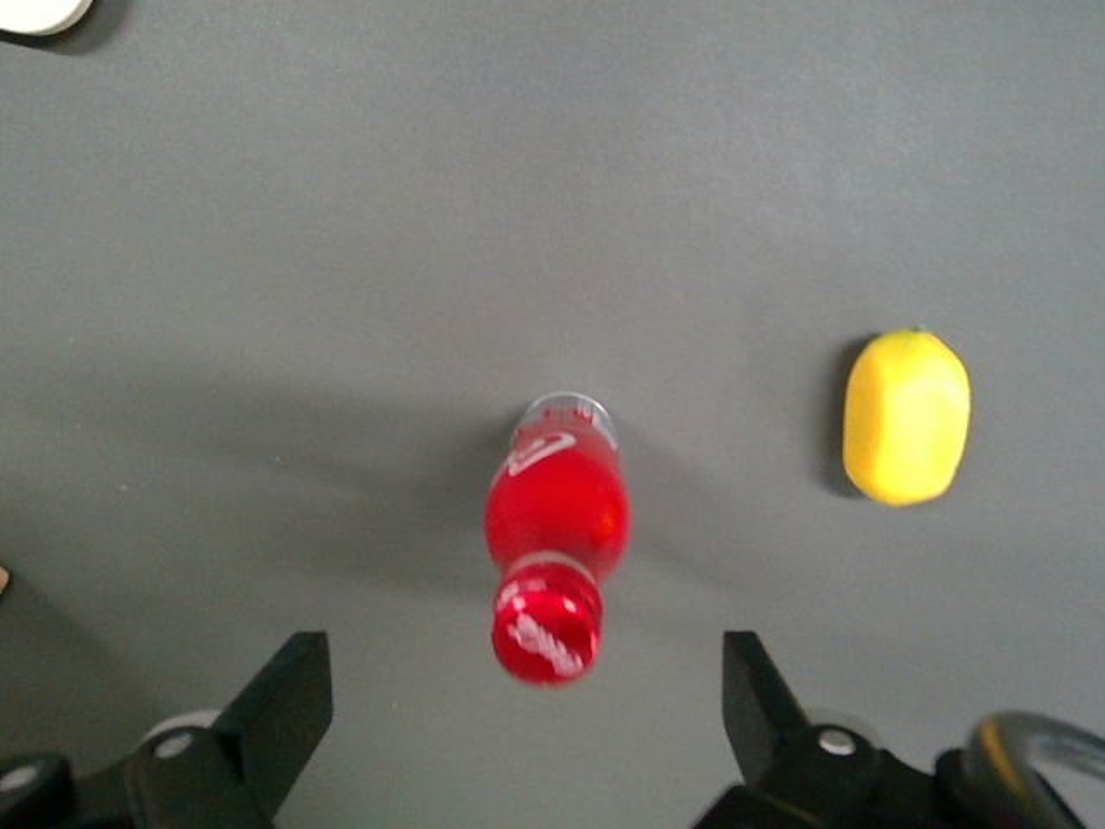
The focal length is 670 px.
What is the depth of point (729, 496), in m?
0.346
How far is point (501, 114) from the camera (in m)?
0.306
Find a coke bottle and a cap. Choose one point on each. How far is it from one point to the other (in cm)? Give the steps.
Coke bottle: at (558, 505), depth ≈ 21.0 cm
Cap: at (546, 626), depth ≈ 16.1 cm
Difference across the image ≈ 2.3 cm
Depth difference = 21.0 − 16.1 = 4.9 cm
Straight-line distance = √(difference across the image² + depth difference²) = √(2.3² + 4.9²) = 5.4 cm
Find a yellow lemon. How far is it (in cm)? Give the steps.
Position in the image: (907, 401)
Edge pixels: (902, 505), (911, 328)
Apparent span = √((911 − 902)² + (505 − 328)²) = 177 px
Actual span ≈ 8.2 cm
Distance = focal length × actual span ÷ apparent span = 670 × 8.2 ÷ 177 = 31.0 cm
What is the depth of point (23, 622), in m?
0.370
